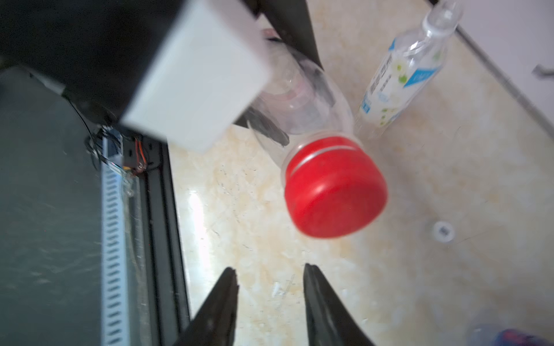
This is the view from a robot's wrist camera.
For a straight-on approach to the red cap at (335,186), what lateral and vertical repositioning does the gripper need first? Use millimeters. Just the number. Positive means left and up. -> -19, +58
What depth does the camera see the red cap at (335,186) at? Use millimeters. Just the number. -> 56
